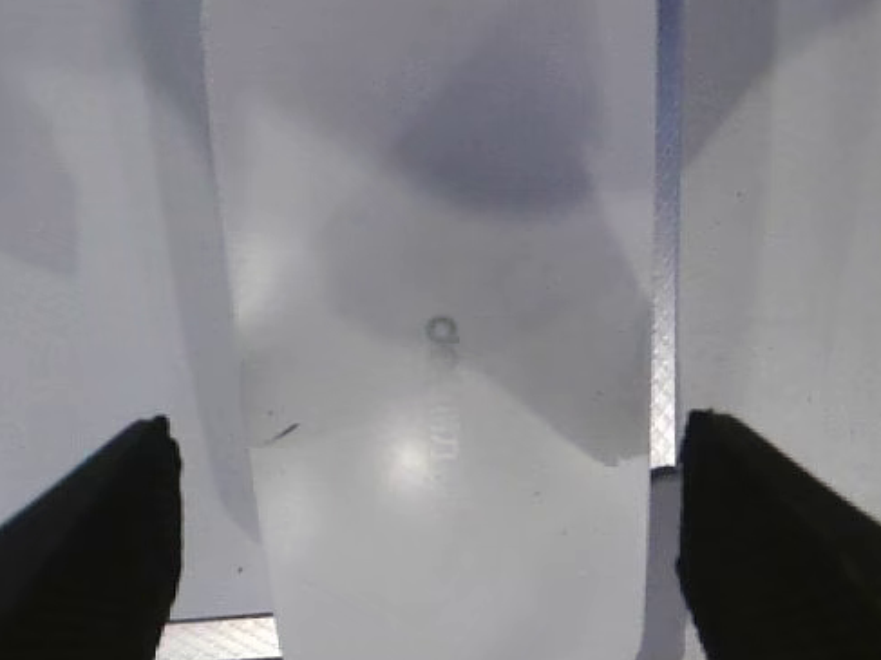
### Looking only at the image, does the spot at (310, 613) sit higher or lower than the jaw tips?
In the image, the spot at (310, 613) appears lower than the jaw tips.

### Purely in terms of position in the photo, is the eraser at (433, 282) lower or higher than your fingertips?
In the photo, the eraser at (433, 282) appears higher than the fingertips.

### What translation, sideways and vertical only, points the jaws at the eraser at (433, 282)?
The move is 0.1 cm right and 2.1 cm up.

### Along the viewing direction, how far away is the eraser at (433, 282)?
I'd estimate 12.6 cm.

